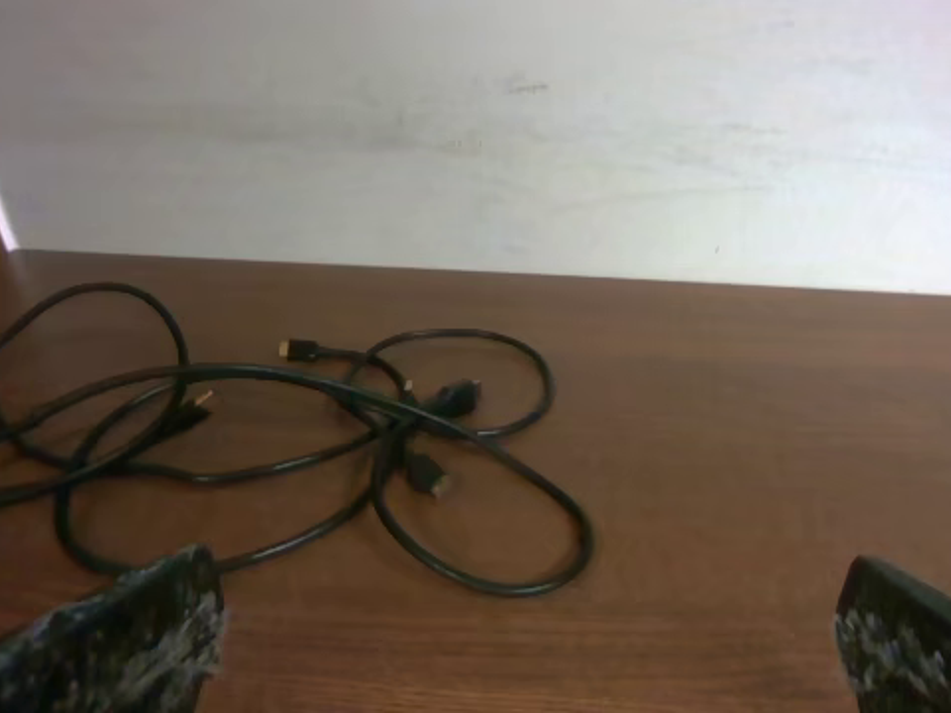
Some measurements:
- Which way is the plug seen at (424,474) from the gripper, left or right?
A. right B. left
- B
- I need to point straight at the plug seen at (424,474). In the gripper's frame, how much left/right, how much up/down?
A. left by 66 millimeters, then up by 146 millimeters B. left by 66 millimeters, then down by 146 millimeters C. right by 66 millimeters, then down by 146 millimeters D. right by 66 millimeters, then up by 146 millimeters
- B
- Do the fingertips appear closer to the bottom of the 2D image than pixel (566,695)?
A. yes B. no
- B
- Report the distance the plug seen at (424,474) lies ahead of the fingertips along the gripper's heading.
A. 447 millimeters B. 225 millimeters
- B
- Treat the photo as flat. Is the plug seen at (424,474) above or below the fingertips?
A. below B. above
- B
